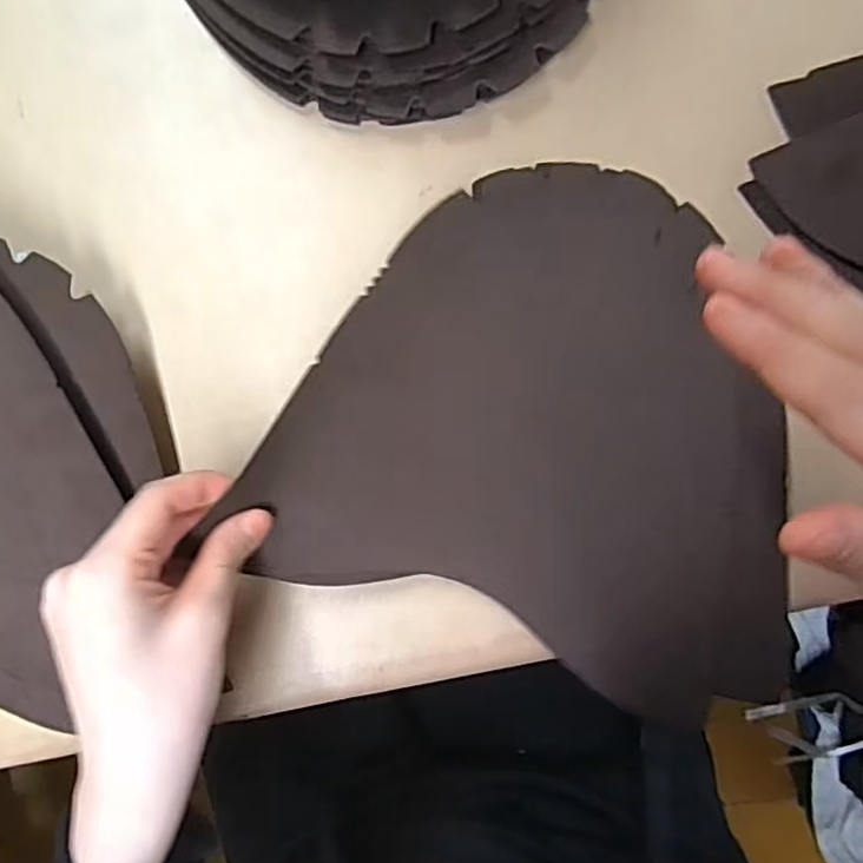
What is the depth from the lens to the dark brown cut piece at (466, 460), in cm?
31.2
